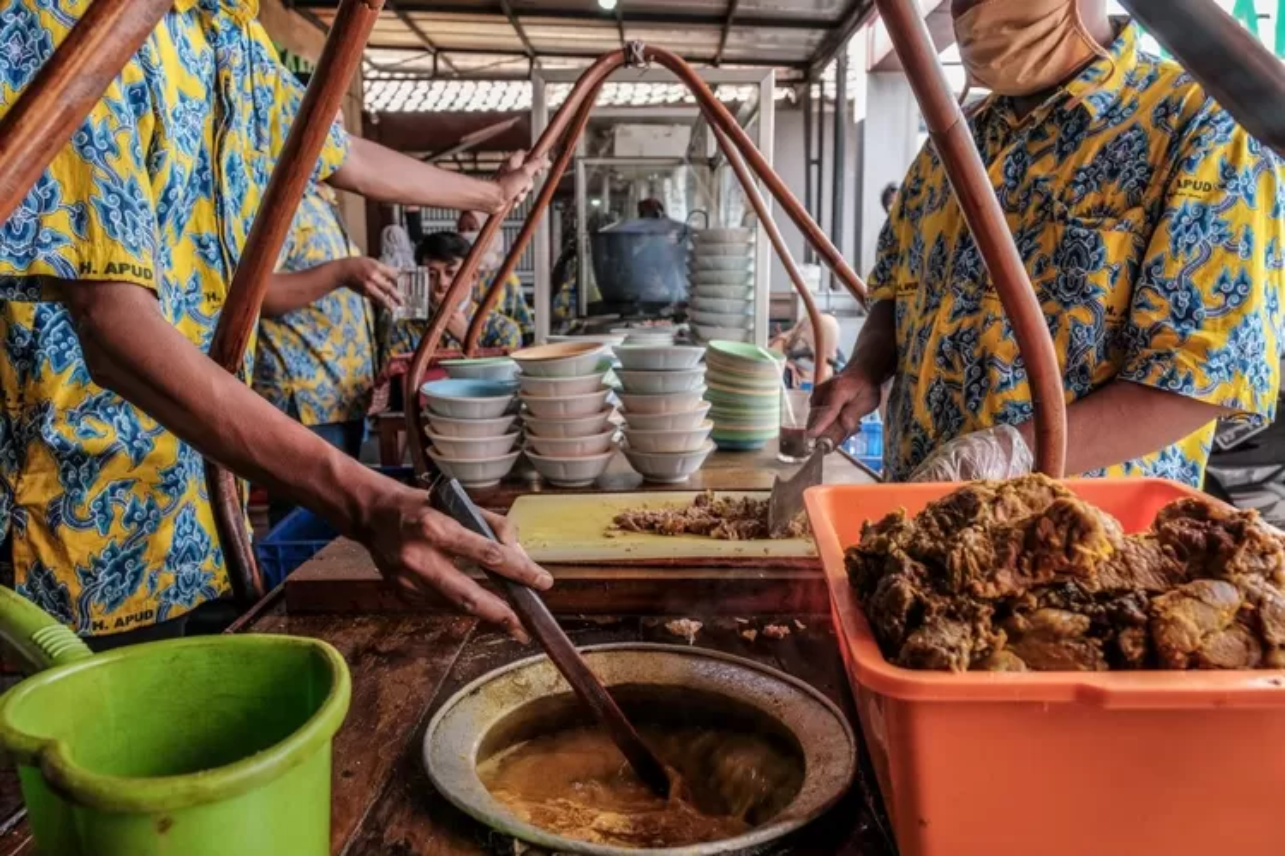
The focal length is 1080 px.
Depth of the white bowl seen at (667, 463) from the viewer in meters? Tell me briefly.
Maybe 1.68 m.

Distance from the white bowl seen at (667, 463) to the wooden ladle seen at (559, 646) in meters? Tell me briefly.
My estimate is 0.79 m.

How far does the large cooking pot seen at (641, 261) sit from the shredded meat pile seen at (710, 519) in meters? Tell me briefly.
About 2.56 m.

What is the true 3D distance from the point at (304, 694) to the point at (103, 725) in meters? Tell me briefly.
About 0.13 m.

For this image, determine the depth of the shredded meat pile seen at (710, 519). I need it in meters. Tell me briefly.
Roughly 1.38 m from the viewpoint.

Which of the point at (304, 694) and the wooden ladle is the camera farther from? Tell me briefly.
The wooden ladle, I'd say.

